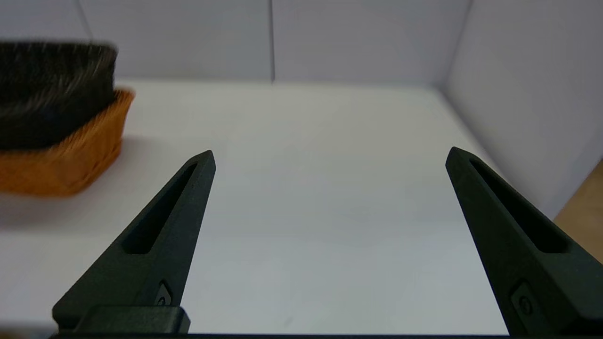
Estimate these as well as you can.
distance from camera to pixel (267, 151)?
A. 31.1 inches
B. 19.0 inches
B. 19.0 inches
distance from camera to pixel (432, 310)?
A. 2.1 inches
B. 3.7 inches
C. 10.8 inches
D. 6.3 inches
C. 10.8 inches
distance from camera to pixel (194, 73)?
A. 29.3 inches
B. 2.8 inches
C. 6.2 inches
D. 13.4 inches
A. 29.3 inches
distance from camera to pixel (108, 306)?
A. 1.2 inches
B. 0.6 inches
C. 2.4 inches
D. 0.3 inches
C. 2.4 inches
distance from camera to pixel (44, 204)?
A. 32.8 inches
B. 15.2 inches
B. 15.2 inches
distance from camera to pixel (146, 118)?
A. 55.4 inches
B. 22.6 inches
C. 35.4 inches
B. 22.6 inches
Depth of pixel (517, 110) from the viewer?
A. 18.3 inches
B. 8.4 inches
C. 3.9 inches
A. 18.3 inches
